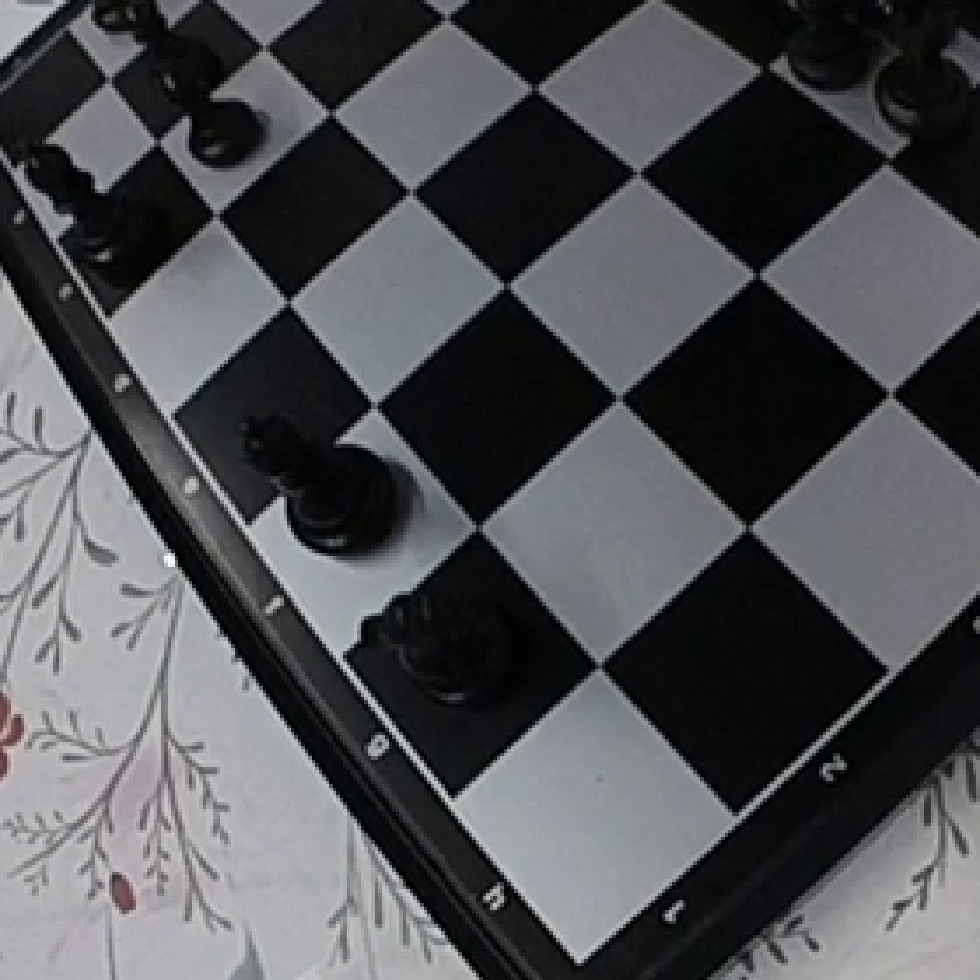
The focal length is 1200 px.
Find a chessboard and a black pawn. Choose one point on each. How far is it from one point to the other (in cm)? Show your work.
Chessboard: at (635, 421), depth ≈ 19.6 cm
Black pawn: at (337, 491), depth ≈ 19.2 cm
Gap in the image plane ≈ 5.0 cm
Depth gap = 19.6 − 19.2 = 0.4 cm
Total distance = √(gap in the image plane² + depth gap²) = √(5.0² + 0.4²) = 5.0 cm
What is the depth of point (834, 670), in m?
0.178
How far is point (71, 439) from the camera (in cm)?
24.0
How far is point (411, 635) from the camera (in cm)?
17.1
